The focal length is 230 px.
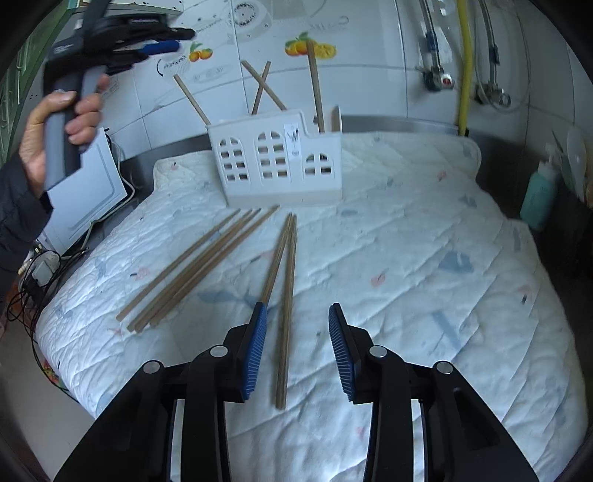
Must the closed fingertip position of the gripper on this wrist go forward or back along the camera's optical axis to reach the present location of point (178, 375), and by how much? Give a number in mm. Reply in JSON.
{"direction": "back", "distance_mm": 60}

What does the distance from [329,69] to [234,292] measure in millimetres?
428

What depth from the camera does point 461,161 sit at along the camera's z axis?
0.346 metres

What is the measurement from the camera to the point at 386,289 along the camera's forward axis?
19.8cm

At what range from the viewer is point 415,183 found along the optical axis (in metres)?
0.366

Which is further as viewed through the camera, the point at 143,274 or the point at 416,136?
the point at 416,136

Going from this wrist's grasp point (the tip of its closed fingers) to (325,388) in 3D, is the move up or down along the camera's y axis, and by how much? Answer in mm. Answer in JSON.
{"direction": "down", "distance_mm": 58}

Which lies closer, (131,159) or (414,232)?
(414,232)

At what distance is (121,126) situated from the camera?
474 millimetres

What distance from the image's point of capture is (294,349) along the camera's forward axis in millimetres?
165

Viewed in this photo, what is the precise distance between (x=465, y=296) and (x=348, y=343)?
0.166m

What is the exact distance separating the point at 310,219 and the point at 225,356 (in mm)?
250

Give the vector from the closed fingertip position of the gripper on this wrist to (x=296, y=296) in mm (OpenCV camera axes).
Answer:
(-1, 4, 78)

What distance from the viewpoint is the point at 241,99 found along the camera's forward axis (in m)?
0.404

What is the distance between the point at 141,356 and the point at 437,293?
28.7 cm

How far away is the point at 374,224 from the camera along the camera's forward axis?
281mm

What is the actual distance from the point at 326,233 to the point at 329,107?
0.644 feet

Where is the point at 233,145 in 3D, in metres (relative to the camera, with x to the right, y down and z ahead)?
(-0.089, -0.152, 0.294)

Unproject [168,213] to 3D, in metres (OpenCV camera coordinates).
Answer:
(-0.249, -0.075, 0.391)

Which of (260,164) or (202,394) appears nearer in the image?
(202,394)

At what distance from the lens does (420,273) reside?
20.5 centimetres

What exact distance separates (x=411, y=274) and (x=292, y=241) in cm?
13.9

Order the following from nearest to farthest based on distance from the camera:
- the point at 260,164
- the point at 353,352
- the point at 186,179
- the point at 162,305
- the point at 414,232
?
the point at 353,352 → the point at 162,305 → the point at 414,232 → the point at 260,164 → the point at 186,179

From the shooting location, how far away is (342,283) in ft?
0.697

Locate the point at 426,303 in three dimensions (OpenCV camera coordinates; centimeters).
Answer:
(11.7, 4.6, 17.7)

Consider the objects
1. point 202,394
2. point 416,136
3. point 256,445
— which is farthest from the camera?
point 416,136

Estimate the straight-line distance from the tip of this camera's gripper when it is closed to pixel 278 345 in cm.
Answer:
5.8
